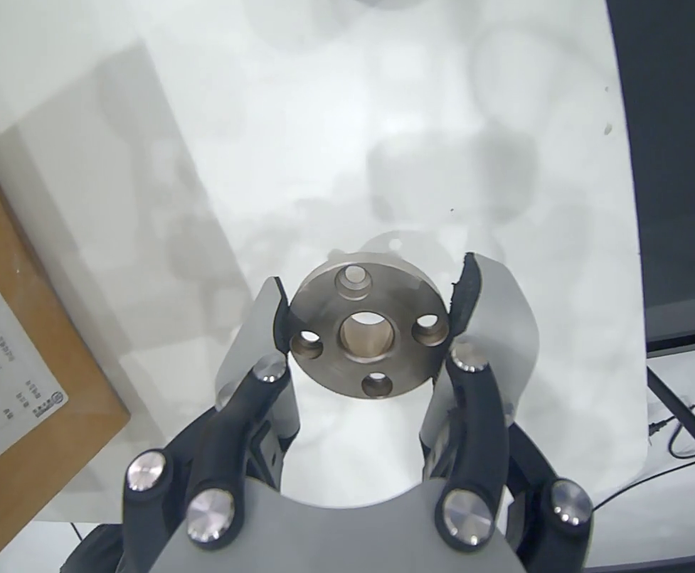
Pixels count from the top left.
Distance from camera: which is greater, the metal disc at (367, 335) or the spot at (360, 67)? Farther: the spot at (360, 67)
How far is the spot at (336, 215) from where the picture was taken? 0.169 m from the camera.
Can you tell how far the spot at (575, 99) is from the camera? Its depth is about 0.130 m.
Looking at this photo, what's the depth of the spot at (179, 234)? Somewhere near 0.191 m.
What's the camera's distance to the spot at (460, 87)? The spot at (460, 87) sits about 0.137 m away.
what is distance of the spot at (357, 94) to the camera About 0.146 m from the camera.
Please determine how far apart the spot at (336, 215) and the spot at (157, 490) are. approx 0.130 m
